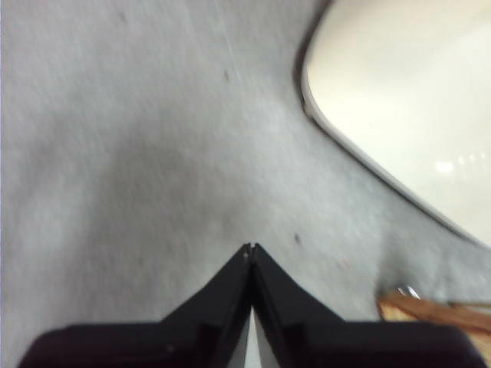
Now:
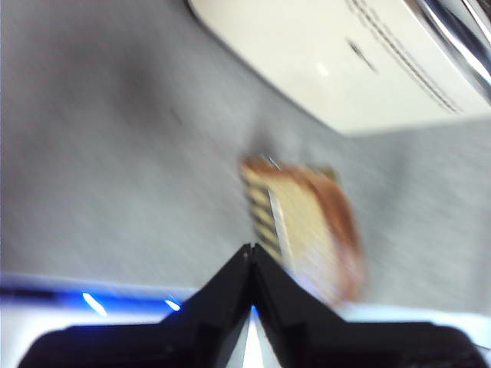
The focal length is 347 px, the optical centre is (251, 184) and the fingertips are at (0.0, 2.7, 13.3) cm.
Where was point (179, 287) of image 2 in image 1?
out of view
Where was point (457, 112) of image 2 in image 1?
out of view
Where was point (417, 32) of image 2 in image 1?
out of view
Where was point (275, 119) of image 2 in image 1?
[408, 234]
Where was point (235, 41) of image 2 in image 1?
[357, 140]
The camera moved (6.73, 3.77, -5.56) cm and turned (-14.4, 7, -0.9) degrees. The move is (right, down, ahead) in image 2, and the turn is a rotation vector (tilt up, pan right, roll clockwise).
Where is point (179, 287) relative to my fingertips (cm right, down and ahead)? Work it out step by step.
Match in image 1: out of view, so can't triangulate
Estimated depth ≈ 30.8 cm
Right of the camera = (x − centre x) × depth / focal length = (179 − 251) × 30.8 / 347 = -6.4 cm
Down from the camera = (y − centre y) × depth / focal length = (287 − 184) × 30.8 / 347 = 9.1 cm
Offset = (right, down, depth) − fingertips = (-6.4, 9.1, 30.8) − (0.0, 2.7, 13.3) = (-6.4, 6.4, 17.5) cm
Between the fingers? no
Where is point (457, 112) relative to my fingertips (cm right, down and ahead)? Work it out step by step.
Match in image 1: out of view, so can't triangulate
Estimated depth ≈ 26.9 cm
Right of the camera ≈ 15.8 cm
Down from the camera ≈ -5.6 cm
Offset = (right, down, depth) − fingertips = (15.8, -5.6, 26.9) − (0.0, 2.7, 13.3) = (15.8, -8.3, 13.6) cm
Between the fingers? no
